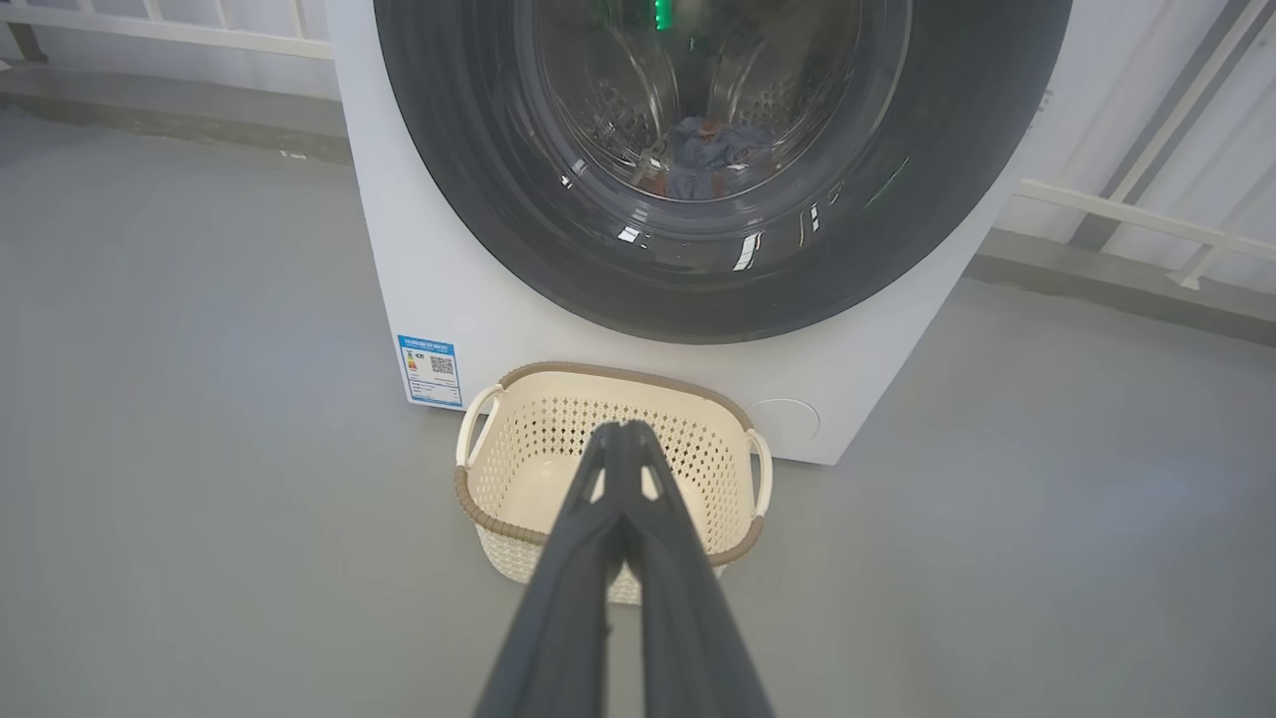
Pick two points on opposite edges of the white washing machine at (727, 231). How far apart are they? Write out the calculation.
Real span ≈ 56.9 cm
Endpoints: (369, 231), (986, 231)
Span in the image = 986 − 369 = 617 px
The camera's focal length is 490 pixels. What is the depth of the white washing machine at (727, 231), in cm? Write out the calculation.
Distance = focal length × real span ÷ span in the image = 490 × 56.9 ÷ 617 = 45.2 cm
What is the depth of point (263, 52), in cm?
102.3
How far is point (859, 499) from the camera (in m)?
0.634
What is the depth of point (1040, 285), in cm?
127.1
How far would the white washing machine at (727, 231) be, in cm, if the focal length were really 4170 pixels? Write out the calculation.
Distance = focal length × real span ÷ span in the image = 4170 × 56.9 ÷ 617 = 384.6 cm
